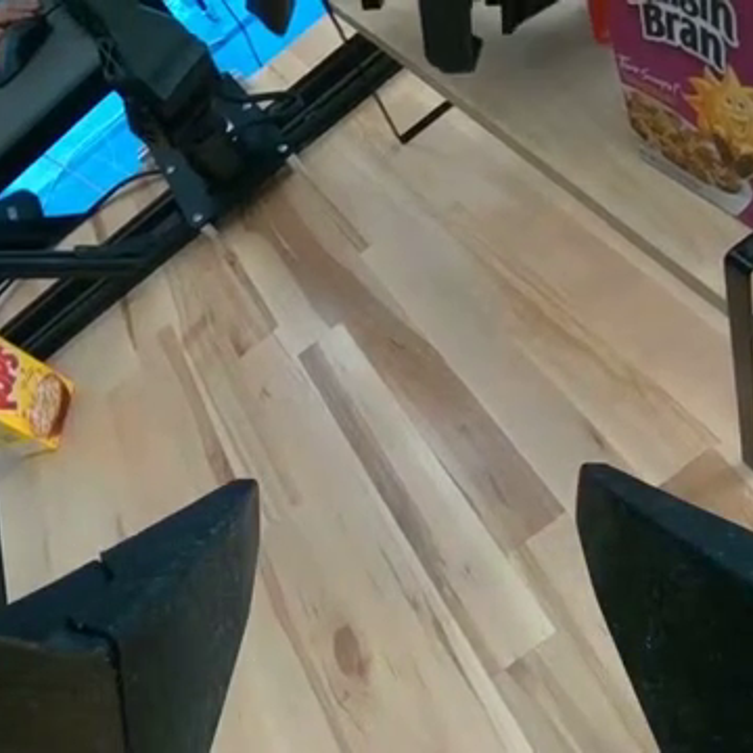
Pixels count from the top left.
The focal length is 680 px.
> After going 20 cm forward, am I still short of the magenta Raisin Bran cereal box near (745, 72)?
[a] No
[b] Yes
[a]
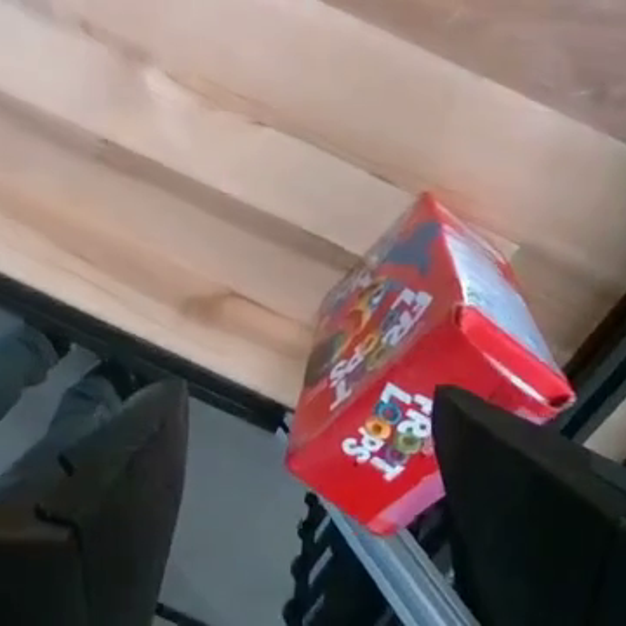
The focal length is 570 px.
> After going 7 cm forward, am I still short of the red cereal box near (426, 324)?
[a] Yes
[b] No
[b]
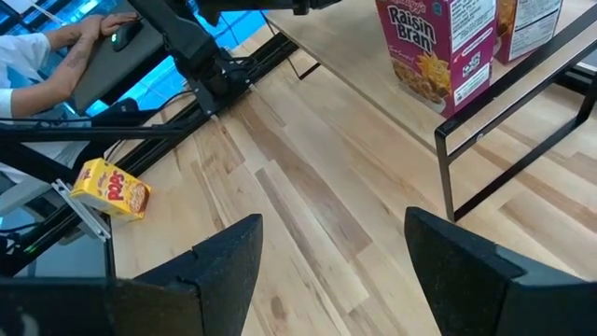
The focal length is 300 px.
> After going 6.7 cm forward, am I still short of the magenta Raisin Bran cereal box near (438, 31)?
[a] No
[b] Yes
[b]
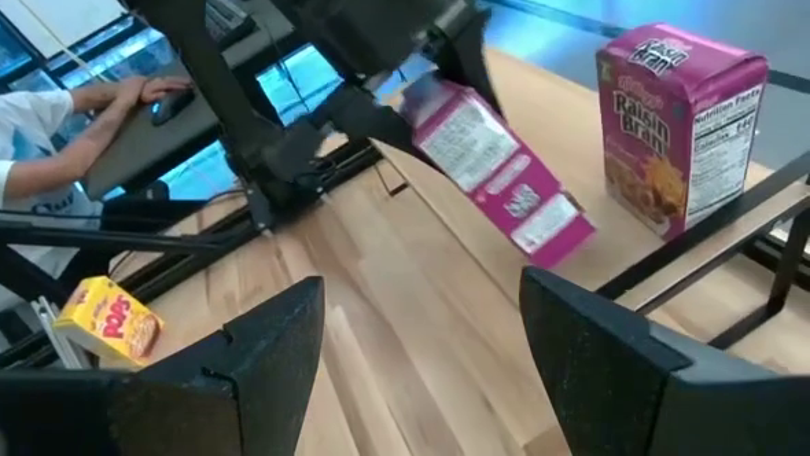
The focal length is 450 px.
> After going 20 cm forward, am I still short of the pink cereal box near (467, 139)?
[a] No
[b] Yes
[a]
